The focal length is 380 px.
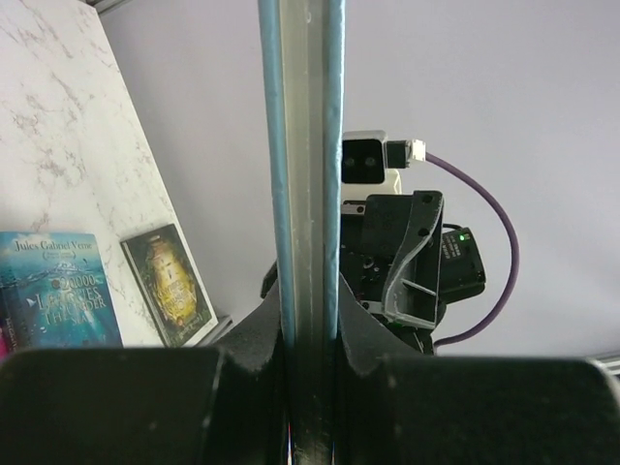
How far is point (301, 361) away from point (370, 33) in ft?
2.480

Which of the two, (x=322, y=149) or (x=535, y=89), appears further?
(x=535, y=89)

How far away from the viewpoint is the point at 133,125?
2.523 feet

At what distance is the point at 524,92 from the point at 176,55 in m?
0.689

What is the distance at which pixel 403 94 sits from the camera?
72.2cm

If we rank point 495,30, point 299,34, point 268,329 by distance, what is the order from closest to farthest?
point 299,34 → point 268,329 → point 495,30

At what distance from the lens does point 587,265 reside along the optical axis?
2.399ft

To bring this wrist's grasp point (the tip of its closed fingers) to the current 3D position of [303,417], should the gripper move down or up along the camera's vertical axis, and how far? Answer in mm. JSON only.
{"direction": "down", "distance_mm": 23}

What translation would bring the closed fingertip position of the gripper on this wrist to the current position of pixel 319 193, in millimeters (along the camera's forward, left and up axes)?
(-85, -2, 25)

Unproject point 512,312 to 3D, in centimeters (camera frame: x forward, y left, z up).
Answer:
(77.9, -40.8, -16.2)

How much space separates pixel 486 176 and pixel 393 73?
10.51 inches

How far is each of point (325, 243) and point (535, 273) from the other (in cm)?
81.6

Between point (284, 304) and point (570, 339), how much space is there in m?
0.896

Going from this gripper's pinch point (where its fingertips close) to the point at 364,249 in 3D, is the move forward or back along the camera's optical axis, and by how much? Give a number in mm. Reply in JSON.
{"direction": "forward", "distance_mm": 145}

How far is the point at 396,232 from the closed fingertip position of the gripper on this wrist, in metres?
0.157

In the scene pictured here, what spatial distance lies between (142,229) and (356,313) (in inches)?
27.21

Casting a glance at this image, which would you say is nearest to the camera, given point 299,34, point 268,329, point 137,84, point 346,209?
point 299,34

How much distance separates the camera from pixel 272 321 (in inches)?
3.81

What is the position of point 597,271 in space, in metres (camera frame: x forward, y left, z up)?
(0.730, -0.549, -0.073)

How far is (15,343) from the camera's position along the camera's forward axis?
40.9 centimetres

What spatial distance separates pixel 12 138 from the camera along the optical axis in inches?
20.10

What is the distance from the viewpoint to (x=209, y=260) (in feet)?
2.871

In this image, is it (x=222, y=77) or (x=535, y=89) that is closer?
(x=535, y=89)

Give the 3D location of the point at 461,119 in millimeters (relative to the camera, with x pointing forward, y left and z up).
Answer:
(714, -276, 217)

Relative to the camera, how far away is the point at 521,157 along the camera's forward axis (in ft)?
2.329

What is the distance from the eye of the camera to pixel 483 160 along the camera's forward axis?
72.3 cm

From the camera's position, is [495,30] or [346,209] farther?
[495,30]
